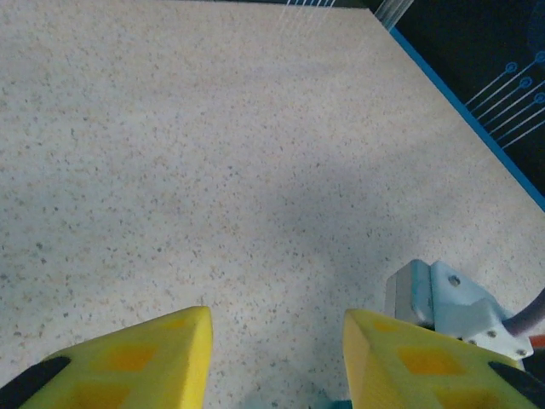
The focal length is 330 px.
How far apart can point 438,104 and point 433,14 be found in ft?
0.673

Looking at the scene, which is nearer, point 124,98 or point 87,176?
point 87,176

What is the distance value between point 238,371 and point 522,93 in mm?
668

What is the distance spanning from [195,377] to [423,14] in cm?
79.8

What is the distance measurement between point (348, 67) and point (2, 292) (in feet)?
1.682

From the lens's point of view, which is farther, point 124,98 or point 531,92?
point 531,92

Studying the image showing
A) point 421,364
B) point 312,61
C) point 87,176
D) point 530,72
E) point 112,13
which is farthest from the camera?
point 530,72

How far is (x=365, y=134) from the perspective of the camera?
1.498 feet

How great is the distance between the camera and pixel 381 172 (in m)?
0.427

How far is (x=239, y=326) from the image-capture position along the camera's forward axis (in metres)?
0.257

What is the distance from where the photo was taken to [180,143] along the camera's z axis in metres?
0.319

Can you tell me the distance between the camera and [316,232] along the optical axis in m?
0.335

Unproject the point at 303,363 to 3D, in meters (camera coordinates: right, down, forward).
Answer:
(0.025, 0.127, 0.264)

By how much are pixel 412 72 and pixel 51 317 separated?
0.658 metres

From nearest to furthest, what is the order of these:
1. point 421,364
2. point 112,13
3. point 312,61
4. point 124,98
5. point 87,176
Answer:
point 421,364 < point 87,176 < point 124,98 < point 112,13 < point 312,61

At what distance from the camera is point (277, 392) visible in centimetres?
24.5

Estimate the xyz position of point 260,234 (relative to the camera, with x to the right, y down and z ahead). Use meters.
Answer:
(-0.011, 0.028, 0.306)

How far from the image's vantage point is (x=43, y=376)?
6.2 centimetres

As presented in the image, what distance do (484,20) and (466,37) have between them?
3.7cm

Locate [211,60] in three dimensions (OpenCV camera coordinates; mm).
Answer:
(-73, -173, 397)

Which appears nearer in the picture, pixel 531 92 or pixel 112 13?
pixel 112 13

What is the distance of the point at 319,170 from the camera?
1.252ft

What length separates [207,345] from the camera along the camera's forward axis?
0.292 feet
